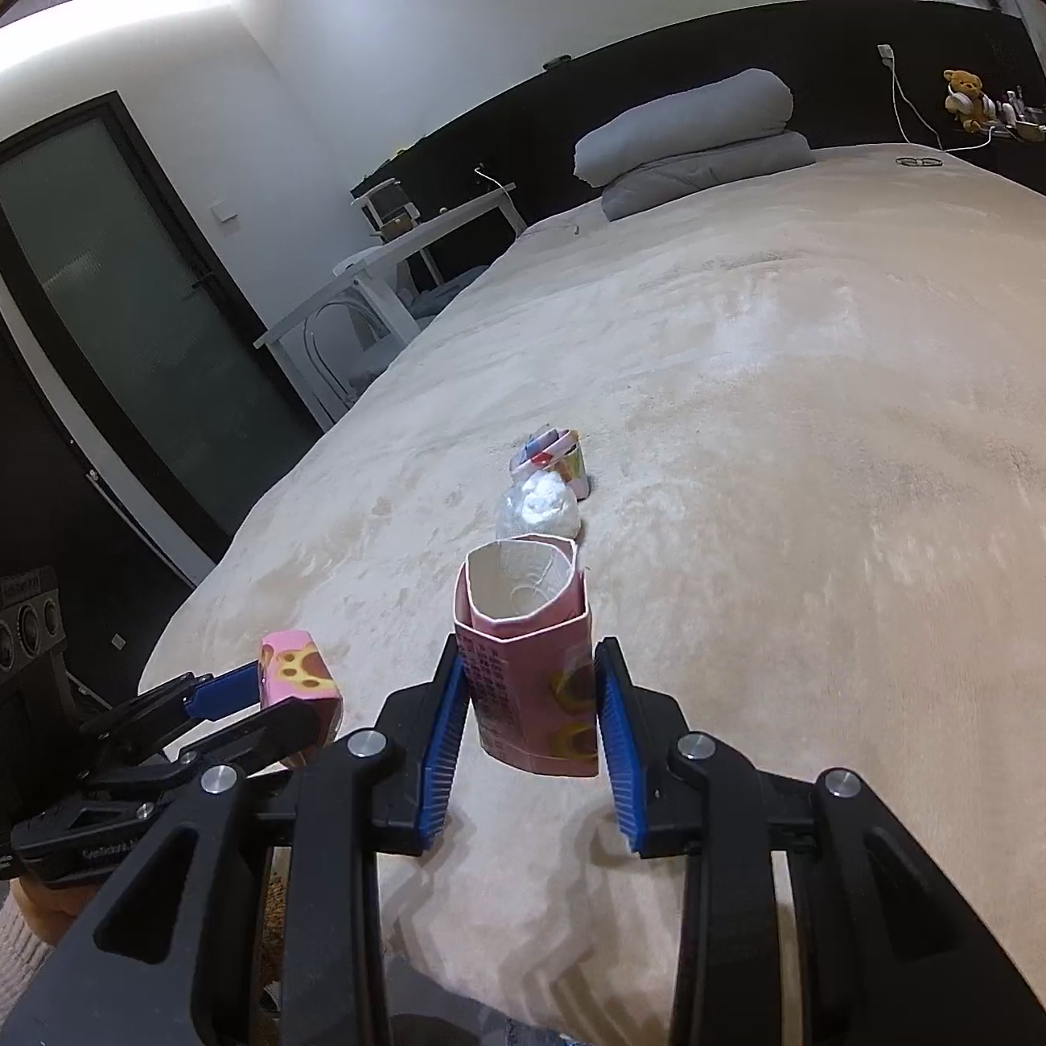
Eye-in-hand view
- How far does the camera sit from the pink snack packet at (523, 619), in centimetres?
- Around 9.6 cm.
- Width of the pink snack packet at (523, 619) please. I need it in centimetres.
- It measures about 2.7 cm.
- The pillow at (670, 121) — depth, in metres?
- Estimated at 0.949 m.
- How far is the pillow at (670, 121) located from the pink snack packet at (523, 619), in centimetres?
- Straight line: 147.2 cm.
